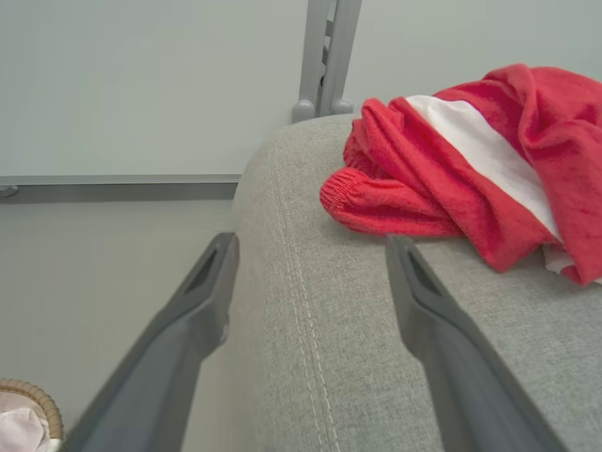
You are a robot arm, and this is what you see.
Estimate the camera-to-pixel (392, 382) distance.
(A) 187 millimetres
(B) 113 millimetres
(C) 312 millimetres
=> A
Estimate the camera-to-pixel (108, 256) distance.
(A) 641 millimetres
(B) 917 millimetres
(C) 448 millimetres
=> A
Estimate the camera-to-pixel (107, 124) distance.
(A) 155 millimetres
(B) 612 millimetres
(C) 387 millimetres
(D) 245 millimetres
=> B
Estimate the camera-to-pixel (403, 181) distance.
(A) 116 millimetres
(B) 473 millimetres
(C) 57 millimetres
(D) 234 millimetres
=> D
